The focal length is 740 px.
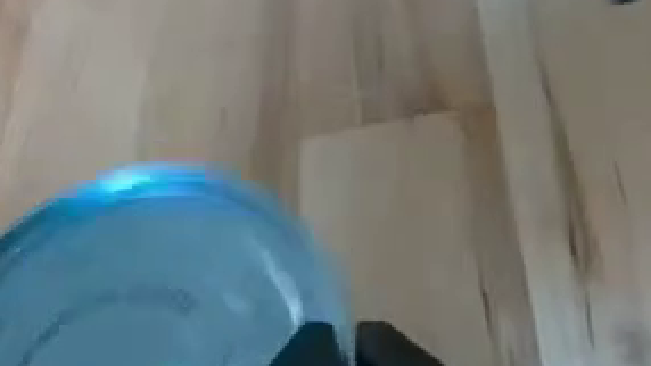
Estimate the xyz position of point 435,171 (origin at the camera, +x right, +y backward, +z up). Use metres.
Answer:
(0.023, -0.157, 0.002)

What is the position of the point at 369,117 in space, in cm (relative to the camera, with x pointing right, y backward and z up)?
(1.0, -17.0, 1.5)

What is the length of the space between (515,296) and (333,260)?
0.04m

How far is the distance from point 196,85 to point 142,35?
0.098 ft

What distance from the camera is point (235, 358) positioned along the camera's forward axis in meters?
0.12

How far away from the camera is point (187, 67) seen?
0.20 meters

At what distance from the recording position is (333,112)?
0.17m

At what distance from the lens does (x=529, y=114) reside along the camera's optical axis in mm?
158

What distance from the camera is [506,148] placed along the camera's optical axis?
0.16 metres

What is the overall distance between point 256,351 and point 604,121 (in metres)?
0.08

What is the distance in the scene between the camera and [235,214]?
0.436 ft

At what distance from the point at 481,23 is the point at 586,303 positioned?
7.2 cm

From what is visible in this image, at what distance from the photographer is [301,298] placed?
0.12 metres

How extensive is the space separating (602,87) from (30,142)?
145 millimetres

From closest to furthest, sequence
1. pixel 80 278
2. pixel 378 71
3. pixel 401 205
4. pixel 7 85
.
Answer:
1. pixel 80 278
2. pixel 401 205
3. pixel 378 71
4. pixel 7 85

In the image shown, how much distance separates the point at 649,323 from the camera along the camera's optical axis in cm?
12.9

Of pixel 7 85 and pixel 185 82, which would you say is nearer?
pixel 185 82

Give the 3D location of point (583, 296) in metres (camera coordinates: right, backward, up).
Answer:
(0.046, -0.134, -0.021)

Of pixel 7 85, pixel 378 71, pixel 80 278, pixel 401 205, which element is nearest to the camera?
pixel 80 278

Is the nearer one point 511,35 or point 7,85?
point 511,35

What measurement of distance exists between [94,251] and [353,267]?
51mm

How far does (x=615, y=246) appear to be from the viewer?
138 millimetres
